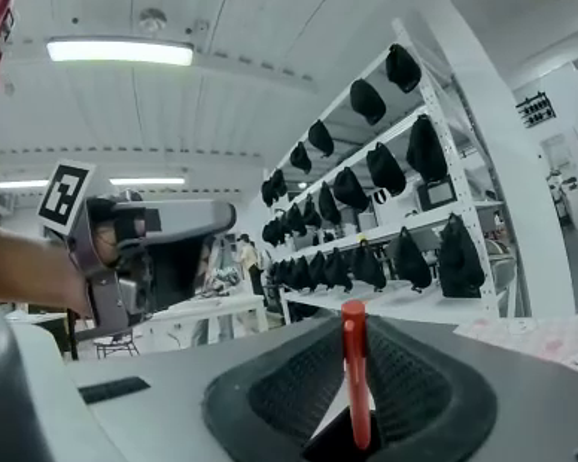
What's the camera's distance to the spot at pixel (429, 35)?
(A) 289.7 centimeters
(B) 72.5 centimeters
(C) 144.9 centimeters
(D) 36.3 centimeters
C
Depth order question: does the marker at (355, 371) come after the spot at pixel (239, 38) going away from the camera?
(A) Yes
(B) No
B
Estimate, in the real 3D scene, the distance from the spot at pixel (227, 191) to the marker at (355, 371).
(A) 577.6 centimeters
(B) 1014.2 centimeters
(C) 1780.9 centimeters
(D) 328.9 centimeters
A
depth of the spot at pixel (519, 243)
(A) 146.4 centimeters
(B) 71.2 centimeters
B
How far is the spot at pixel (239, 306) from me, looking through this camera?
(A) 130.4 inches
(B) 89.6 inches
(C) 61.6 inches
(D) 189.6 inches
C
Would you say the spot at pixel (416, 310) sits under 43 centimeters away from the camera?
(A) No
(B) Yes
A
